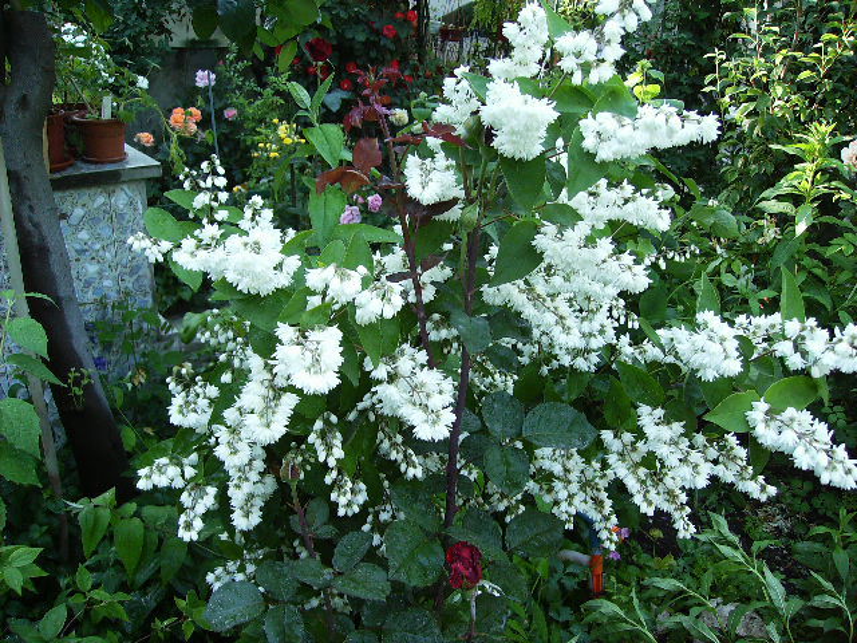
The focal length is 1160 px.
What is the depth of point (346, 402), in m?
1.247
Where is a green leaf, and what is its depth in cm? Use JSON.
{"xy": [557, 426], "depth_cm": 126.8}
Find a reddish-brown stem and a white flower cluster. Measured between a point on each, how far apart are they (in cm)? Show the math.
Reddish-brown stem: at (410, 248), depth ≈ 121.1 cm
White flower cluster: at (675, 466), depth ≈ 131.5 cm
Offset across the image ≈ 38.3 cm
Depth offset = 131.5 − 121.1 = 10.4 cm
Distance = √(offset across the image² + depth offset²) = √(38.3² + 10.4²) = 39.7 cm
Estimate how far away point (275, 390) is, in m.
1.152
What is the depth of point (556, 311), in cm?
131.3
